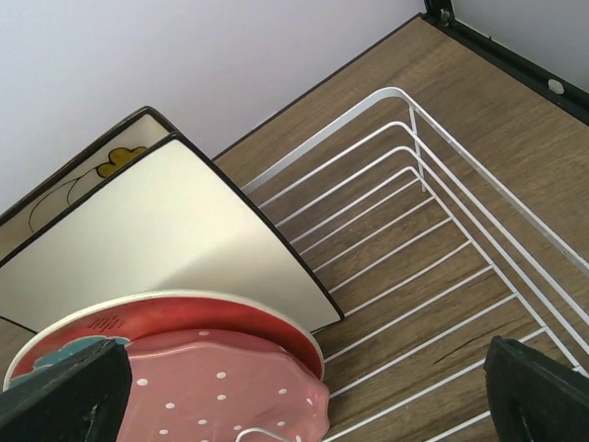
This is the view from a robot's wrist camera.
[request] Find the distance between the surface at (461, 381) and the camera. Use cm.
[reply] 29.9
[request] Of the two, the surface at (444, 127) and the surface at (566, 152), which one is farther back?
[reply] surface at (444, 127)
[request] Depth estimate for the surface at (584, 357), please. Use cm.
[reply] 26.7
